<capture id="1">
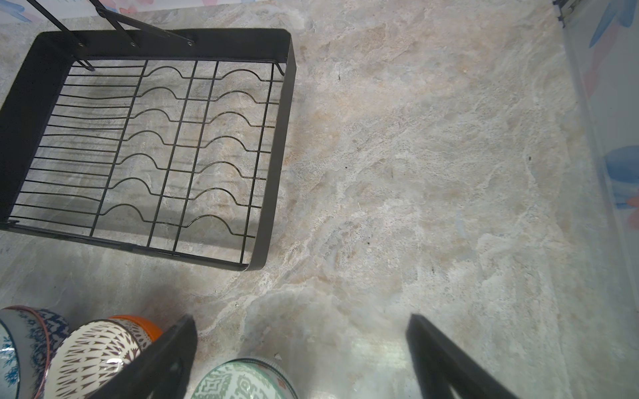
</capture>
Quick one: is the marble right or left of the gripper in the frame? Right.
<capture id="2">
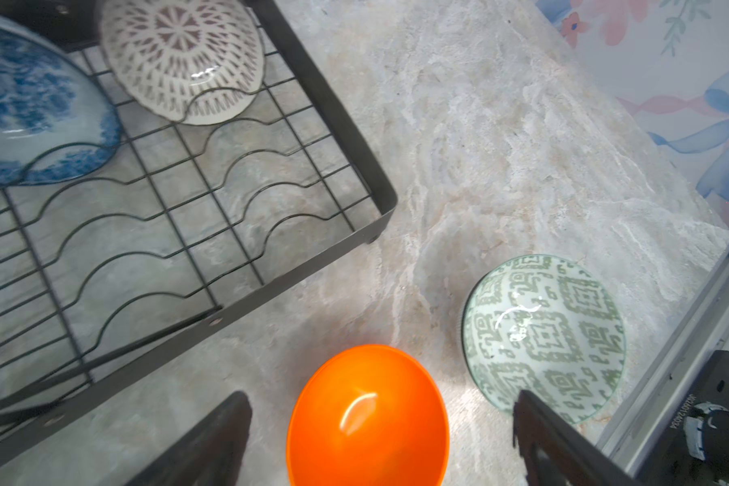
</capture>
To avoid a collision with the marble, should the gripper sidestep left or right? Left.
